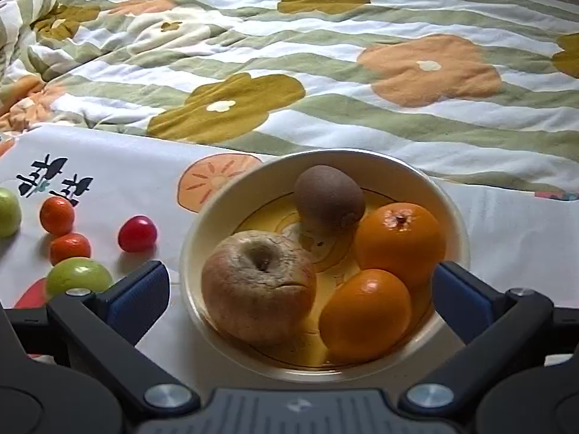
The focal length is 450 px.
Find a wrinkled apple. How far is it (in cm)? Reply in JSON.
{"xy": [258, 287], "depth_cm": 24.2}
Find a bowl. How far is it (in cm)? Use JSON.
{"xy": [459, 236], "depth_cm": 28.4}
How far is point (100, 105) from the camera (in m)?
0.952
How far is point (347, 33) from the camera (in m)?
0.994
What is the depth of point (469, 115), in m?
0.722
